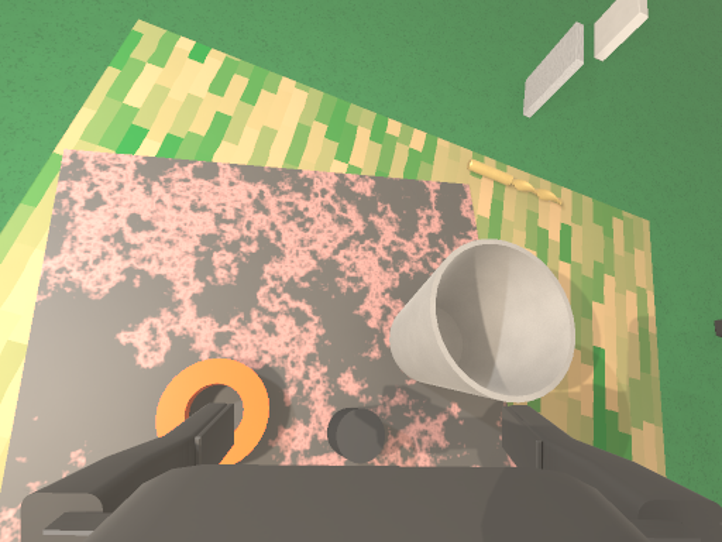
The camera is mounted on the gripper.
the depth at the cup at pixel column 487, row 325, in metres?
About 0.271 metres.
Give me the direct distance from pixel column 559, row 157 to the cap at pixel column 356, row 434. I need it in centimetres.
About 179.7 centimetres.
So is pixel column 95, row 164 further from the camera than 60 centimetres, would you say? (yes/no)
No.
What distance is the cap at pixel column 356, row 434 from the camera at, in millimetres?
About 229 millimetres.
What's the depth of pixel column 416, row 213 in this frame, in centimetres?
About 32.5 centimetres.
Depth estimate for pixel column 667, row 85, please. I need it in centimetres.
About 209.0 centimetres.
